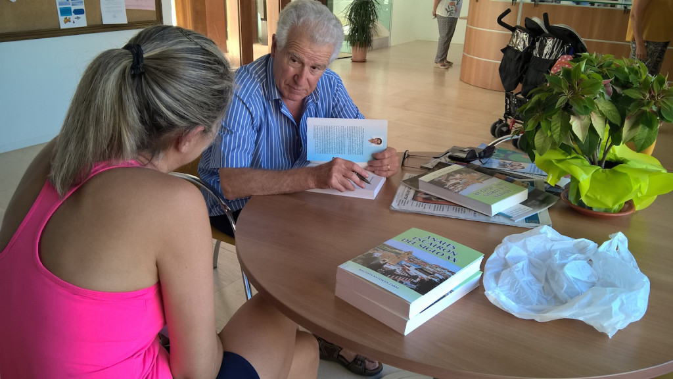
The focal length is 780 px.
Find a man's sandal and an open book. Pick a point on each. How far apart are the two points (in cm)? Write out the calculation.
Man's sandal: pixel (351, 366), depth: about 213.8 cm
Open book: pixel (347, 147), depth: about 196.7 cm
Difference in the image plane: about 59.0 cm
Depth difference = 213.8 - 196.7 = 17.1 cm
Straight-line distance = sqrt(difference in the image plane^2 + depth difference^2) = sqrt(59.0^2 + 17.1^2) = 61.4 cm
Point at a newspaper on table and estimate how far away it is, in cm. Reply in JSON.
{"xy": [455, 211], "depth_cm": 175.6}
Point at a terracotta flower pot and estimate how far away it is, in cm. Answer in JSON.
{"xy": [596, 213], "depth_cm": 175.5}
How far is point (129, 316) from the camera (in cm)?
135.1
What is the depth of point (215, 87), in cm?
140.8
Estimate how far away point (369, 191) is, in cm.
184.8
